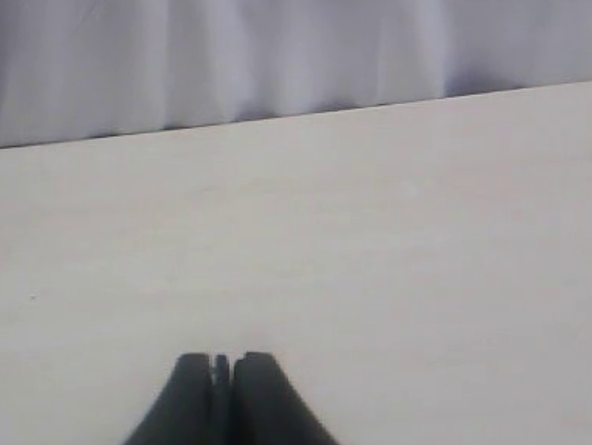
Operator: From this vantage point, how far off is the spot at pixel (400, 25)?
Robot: 67 centimeters
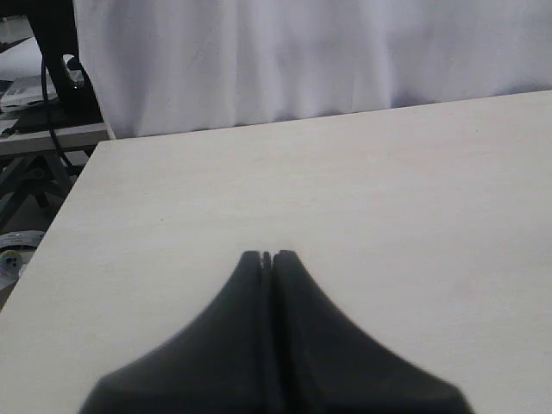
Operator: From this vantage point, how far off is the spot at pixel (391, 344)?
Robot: 33 centimeters
